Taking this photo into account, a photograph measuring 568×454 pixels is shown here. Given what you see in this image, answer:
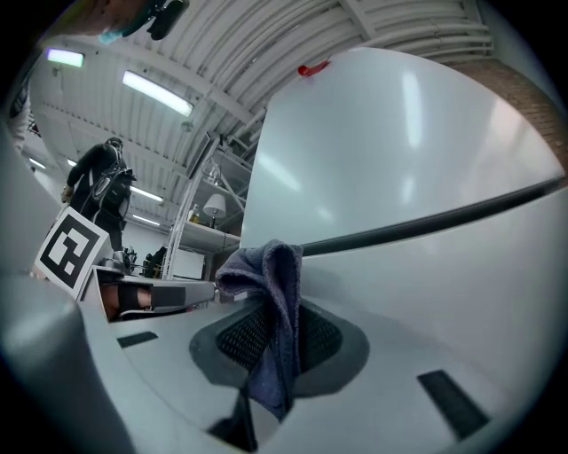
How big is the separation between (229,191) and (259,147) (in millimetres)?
987

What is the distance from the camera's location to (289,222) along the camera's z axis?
0.171 meters

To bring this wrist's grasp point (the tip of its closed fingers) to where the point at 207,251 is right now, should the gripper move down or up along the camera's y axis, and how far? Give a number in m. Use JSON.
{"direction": "down", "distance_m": 0.252}

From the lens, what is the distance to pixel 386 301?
79 mm

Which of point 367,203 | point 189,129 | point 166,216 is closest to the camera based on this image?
point 367,203

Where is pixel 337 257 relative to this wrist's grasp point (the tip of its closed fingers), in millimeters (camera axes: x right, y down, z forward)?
(57, -27, 10)

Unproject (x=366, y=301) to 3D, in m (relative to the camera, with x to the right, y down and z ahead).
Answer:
(0.066, 0.057, 0.089)

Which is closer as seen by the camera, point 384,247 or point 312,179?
point 384,247

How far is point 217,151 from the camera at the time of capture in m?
1.209

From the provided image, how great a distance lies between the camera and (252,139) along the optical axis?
1687 millimetres

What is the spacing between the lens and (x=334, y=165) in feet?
0.501

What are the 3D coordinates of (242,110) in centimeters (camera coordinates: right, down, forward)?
(-58.4, -172.3, 151.8)

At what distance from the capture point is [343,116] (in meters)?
0.168

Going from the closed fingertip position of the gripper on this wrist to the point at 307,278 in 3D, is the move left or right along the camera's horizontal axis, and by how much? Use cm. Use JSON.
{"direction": "right", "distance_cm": 3.1}

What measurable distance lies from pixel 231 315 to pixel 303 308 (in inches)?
1.84

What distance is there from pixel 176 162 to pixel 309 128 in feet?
11.585

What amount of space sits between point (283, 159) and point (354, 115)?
141mm

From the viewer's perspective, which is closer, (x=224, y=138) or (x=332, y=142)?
(x=332, y=142)

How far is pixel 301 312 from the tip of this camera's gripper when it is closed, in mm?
29

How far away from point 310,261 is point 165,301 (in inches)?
6.02

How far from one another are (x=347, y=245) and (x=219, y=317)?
0.374 feet

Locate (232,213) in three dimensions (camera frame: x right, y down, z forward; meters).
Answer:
(-0.638, -0.204, 1.609)

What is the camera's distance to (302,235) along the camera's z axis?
0.493 ft

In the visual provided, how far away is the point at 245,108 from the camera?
154.9 cm

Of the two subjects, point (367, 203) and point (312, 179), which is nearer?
point (367, 203)

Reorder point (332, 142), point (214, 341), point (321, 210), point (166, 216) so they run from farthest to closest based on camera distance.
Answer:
1. point (166, 216)
2. point (332, 142)
3. point (321, 210)
4. point (214, 341)

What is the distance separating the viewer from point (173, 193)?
132.79 inches
